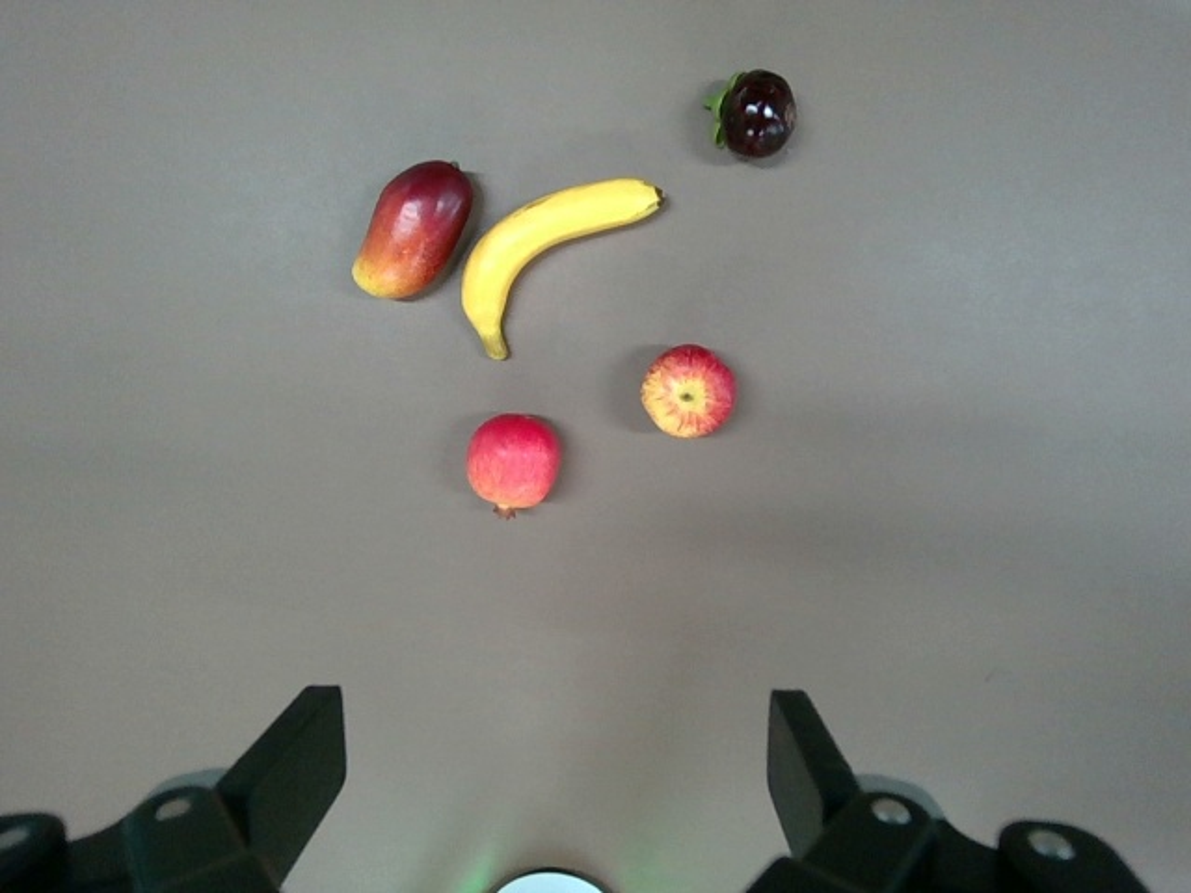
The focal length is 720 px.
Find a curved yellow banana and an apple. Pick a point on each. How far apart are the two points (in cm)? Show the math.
Curved yellow banana: pixel (564, 214), depth ≈ 56.4 cm
Apple: pixel (689, 389), depth ≈ 56.0 cm
Difference across the image ≈ 16.8 cm
Depth difference = 56.4 - 56.0 = 0.4 cm
Distance = √(difference across the image² + depth difference²) = √(16.8² + 0.4²) = 16.8 cm
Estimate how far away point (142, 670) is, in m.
0.699
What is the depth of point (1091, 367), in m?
0.606
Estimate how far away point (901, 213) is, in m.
0.588
